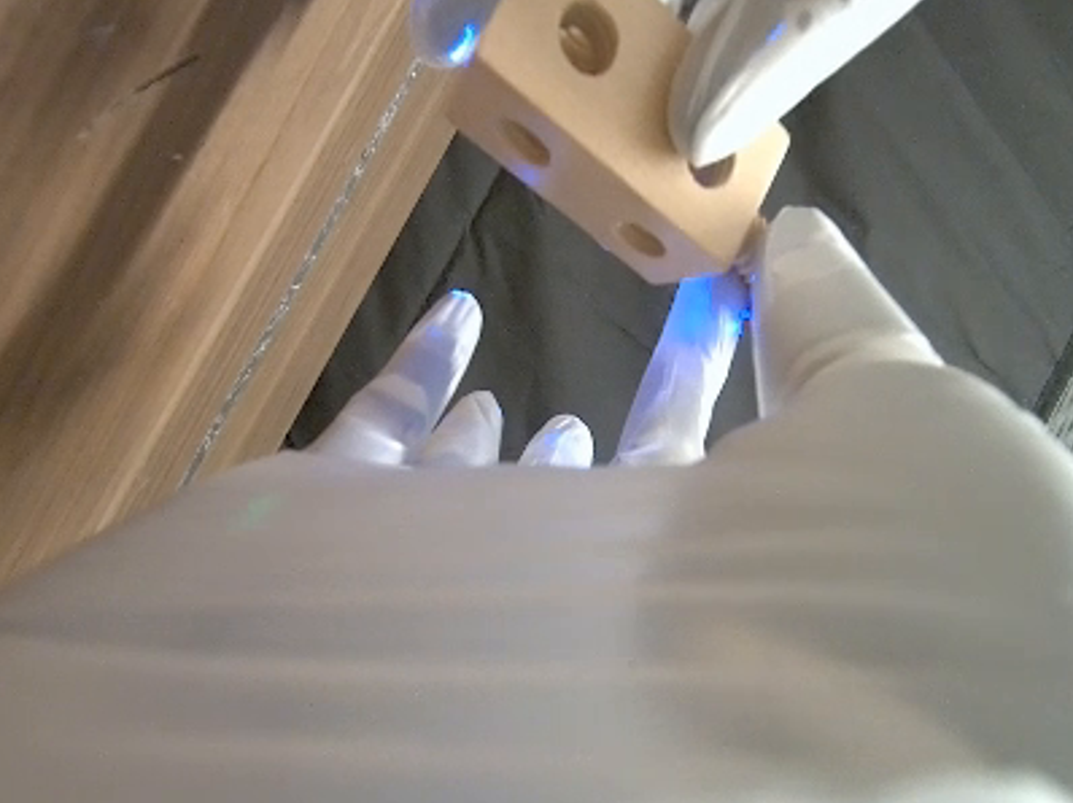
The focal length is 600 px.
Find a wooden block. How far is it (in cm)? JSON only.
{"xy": [559, 106], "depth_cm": 10.3}
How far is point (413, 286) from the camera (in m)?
0.571
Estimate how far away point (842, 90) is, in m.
0.679
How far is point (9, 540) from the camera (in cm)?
16.9
